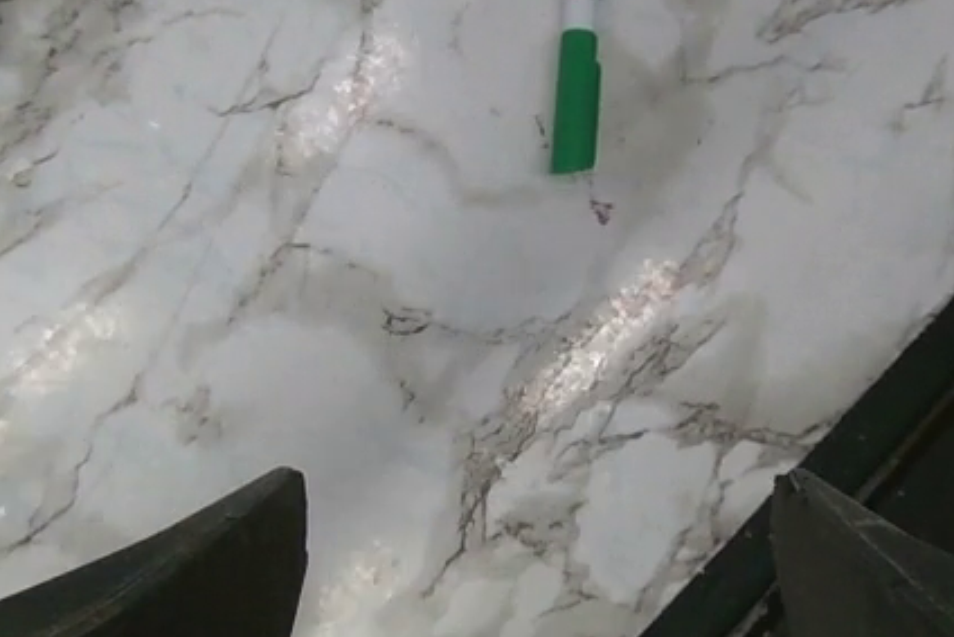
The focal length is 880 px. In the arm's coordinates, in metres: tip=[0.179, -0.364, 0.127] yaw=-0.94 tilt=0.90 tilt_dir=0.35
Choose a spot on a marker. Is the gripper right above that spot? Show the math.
Marker: pixel (579, 70)
Where the gripper would land: (427, 435)
Gap right in the image ≈ 0.042 m
Gap up in the image ≈ 0.107 m
Image right, in the arm's axes = (cos(yaw), sin(yaw)) = (cos(-0.94), sin(-0.94)) = (0.590, -0.808)
Image up, in the arm's axes = (-sin(yaw), cos(yaw)) = (0.808, 0.590)
Move = gap right × image right + gap up × image up = 0.042 × (0.590, -0.808) + 0.107 × (0.808, 0.590) = (0.111, 0.029) m
Goal = tip + move = (0.179, -0.364) + (0.111, 0.029) = (0.290, -0.335) m
Length of the move = √(0.111² + 0.029²) = 0.115 m
Lined up (within 0.02 m)? 0.115 ≥ 0.02, so no
